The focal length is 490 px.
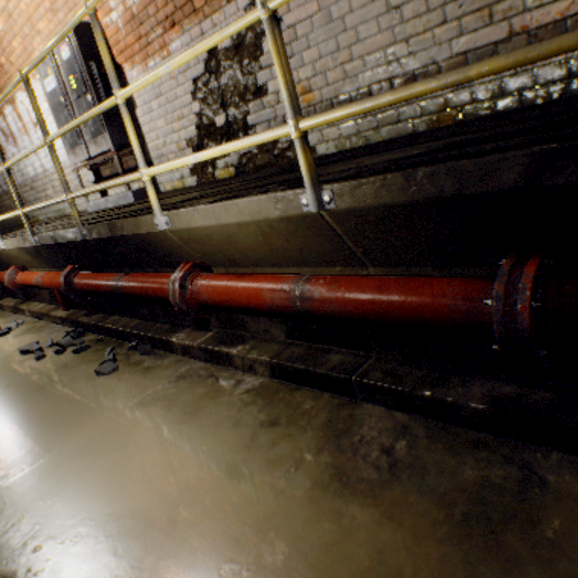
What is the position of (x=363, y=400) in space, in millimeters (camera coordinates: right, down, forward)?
(320, 495, 2285)

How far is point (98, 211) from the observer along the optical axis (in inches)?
217

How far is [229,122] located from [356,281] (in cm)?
256

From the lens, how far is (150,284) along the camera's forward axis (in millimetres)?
3427

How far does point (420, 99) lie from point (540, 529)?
2415mm

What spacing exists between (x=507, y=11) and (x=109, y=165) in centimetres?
470

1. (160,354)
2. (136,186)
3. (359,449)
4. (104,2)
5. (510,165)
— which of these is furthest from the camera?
(136,186)

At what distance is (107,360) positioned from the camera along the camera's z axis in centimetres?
345

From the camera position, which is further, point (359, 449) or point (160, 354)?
point (160, 354)

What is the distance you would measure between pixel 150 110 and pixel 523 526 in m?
4.68

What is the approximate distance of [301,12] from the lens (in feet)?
10.8

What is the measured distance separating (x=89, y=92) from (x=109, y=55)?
8.70 ft

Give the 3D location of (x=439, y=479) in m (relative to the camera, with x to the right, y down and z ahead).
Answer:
(0.49, 0.64, 1.76)

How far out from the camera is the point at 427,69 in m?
2.96

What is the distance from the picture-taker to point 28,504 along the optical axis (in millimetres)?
2132

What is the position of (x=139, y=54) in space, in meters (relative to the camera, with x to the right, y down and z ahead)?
(-1.49, -2.33, 4.57)

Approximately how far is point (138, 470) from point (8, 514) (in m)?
0.61

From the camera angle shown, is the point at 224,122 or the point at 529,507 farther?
the point at 224,122

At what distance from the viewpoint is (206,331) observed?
3.27m

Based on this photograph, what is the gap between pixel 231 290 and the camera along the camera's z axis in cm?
277

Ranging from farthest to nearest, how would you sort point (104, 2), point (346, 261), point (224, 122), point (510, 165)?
1. point (104, 2)
2. point (224, 122)
3. point (346, 261)
4. point (510, 165)

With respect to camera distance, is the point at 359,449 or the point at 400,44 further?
the point at 400,44

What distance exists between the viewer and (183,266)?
10.2ft
